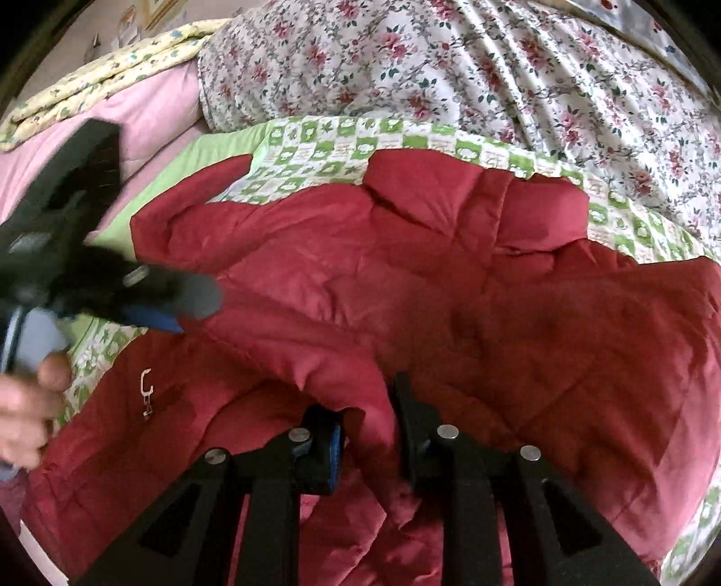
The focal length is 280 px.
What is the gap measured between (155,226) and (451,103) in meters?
0.457

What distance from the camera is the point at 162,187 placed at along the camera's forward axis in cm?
50.3

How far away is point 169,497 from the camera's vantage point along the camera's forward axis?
4.2cm

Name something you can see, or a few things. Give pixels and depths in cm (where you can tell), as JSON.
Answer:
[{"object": "yellow floral cover", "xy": [104, 86]}, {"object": "floral duvet", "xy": [451, 59]}, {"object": "red quilted jacket", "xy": [451, 289], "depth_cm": 20.6}]

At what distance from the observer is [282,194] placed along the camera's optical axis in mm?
379

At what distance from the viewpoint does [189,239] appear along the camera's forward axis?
0.245 metres

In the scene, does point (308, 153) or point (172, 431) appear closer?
point (172, 431)

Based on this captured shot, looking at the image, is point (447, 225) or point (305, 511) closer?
point (305, 511)

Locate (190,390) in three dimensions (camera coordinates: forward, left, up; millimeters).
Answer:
(159, 121, -57)

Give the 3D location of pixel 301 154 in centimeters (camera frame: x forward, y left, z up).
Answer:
(44.3, 11.8, 28.2)

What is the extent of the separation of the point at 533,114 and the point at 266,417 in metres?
0.472

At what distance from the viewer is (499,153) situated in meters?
0.318

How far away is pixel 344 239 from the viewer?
0.236 meters

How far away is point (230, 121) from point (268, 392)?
0.681 metres

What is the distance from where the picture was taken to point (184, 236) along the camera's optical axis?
0.819 feet

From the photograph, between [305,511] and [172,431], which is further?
[172,431]

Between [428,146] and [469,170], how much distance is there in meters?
0.119

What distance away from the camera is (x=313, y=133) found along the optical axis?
1.403 feet
